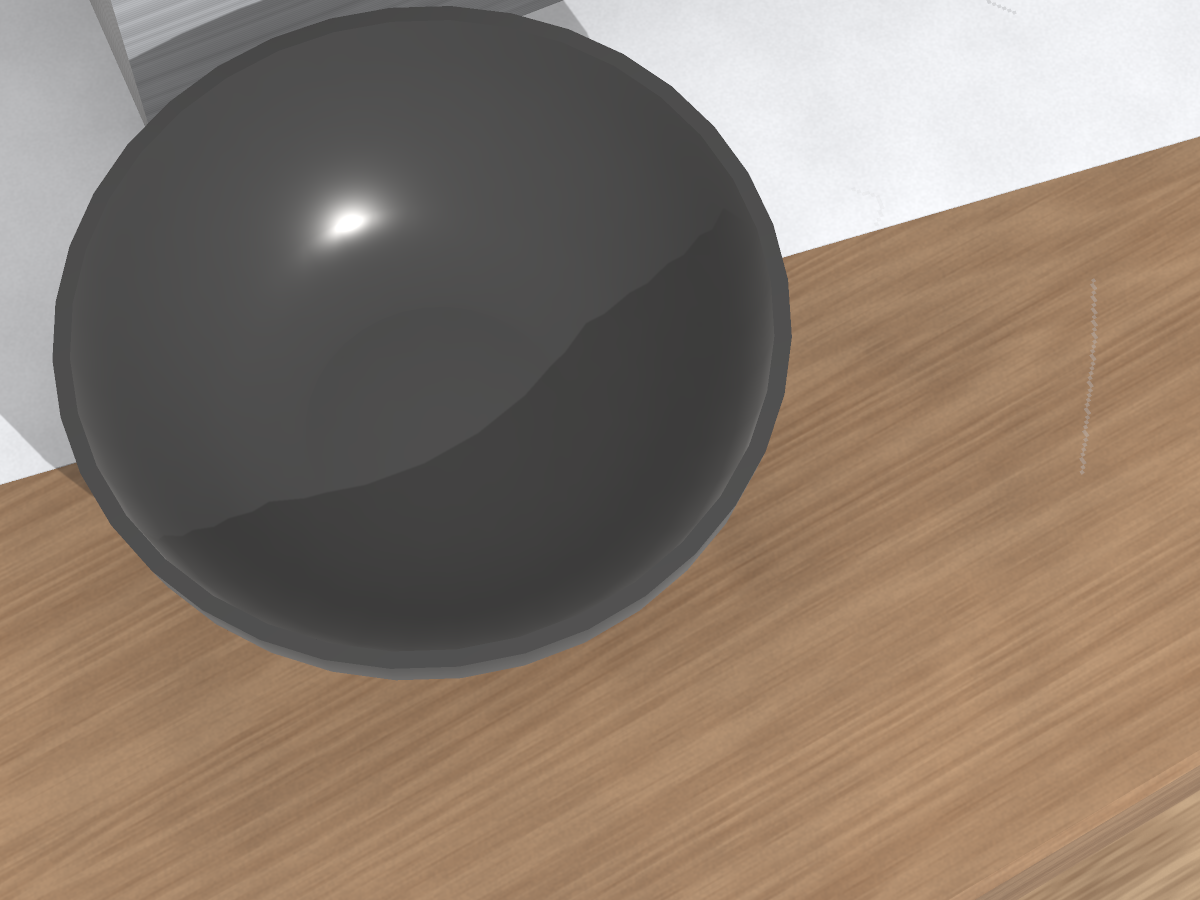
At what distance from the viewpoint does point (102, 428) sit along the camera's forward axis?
0.48 meters

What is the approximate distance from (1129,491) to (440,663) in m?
0.14

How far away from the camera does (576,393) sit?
51.7cm

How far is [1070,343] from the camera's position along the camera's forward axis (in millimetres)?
526

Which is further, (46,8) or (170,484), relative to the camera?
(46,8)

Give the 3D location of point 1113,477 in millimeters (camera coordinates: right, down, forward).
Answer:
(96, 5, 515)

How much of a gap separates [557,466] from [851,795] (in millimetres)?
81

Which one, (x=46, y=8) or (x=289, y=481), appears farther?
(x=46, y=8)

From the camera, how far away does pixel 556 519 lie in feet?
1.66

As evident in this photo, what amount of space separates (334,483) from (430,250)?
0.165 ft

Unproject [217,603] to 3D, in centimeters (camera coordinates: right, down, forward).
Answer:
(-6.3, 2.5, 45.4)

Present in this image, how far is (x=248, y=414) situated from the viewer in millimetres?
514

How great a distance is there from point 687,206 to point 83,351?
4.39 inches

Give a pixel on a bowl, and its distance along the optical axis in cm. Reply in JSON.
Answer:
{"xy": [422, 341], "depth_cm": 52.2}

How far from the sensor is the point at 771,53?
55.2 centimetres

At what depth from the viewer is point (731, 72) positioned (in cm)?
55.0

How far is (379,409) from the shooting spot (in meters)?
0.52

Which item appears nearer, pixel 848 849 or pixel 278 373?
pixel 848 849
